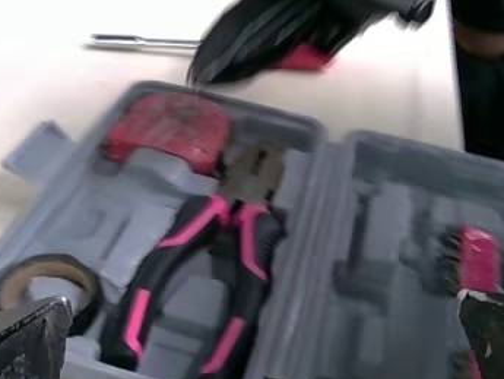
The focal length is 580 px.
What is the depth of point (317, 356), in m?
0.21
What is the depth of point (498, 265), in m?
0.26
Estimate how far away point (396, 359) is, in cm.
22.4
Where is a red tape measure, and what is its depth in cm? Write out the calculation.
Pixel: (168, 133)
Edge pixels: (116, 122), (228, 138)
Apparent span = sqrt((228 - 116)**2 + (138 - 122)**2) = 113 px
Actual span ~ 6.0 cm
Depth = focal length * actual span / apparent span = 580 * 6.0 / 113 = 30.8 cm
